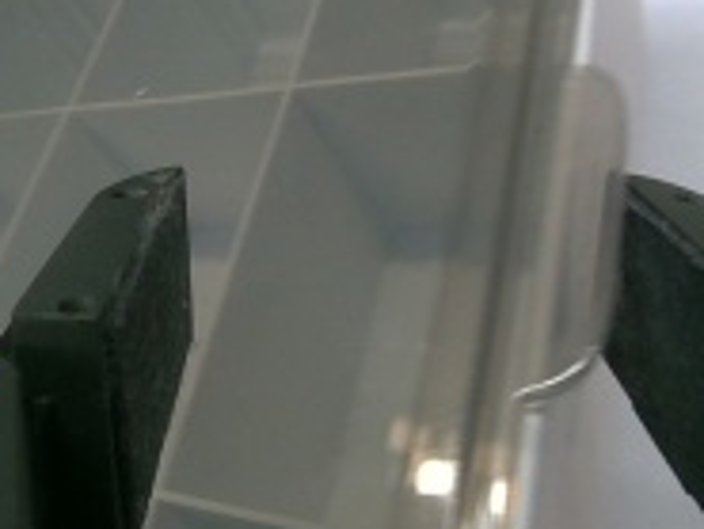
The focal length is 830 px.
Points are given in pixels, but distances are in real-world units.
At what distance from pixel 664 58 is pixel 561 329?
0.13m

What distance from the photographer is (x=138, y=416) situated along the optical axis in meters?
0.08

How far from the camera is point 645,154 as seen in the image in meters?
0.19

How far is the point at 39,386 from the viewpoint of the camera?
0.231ft

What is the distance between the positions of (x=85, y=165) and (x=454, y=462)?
13.5cm

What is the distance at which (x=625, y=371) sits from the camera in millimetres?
96

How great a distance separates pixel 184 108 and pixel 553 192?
0.10m

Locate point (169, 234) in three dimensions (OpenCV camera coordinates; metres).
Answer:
(-0.020, -0.003, 0.091)

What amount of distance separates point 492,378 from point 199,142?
11.1 cm

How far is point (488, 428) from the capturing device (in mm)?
87

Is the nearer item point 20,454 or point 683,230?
point 20,454

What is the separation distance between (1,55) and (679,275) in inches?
8.16

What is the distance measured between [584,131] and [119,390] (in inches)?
2.47

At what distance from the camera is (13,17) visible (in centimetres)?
23.7

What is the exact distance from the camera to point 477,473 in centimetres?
8.5

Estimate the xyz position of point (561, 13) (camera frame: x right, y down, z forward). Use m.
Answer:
(0.028, -0.034, 0.110)

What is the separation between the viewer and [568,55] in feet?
0.35

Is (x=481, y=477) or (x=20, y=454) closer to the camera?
(x=20, y=454)

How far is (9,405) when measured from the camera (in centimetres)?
6.5

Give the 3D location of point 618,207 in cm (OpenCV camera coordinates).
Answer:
(3.0, -0.7, 9.4)
